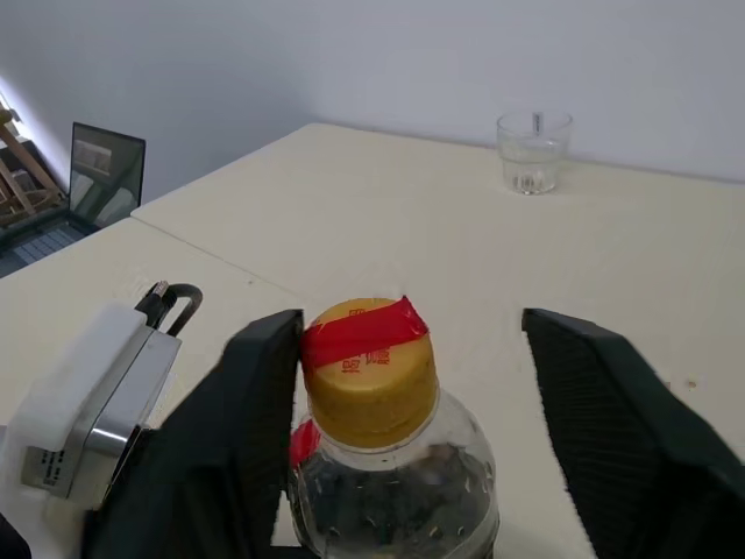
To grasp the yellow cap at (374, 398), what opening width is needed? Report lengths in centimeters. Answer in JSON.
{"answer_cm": 2.8}
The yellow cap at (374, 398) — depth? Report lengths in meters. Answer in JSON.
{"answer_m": 0.089}
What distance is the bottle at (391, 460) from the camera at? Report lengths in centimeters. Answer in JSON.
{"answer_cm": 10.4}
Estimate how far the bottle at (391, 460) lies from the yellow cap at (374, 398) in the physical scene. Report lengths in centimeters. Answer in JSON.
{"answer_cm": 2.3}
